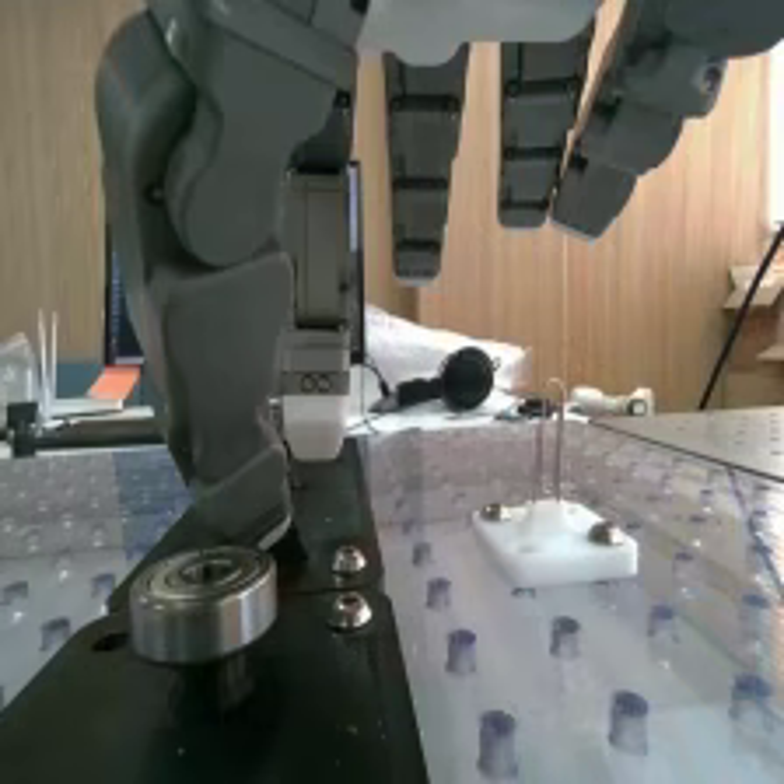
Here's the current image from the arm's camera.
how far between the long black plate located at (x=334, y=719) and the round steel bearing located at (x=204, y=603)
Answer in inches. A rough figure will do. 1 inch
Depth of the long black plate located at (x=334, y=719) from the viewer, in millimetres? 75 millimetres
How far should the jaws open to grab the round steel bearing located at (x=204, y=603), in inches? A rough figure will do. 1 inch
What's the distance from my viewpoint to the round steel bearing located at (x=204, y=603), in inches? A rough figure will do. 3 inches
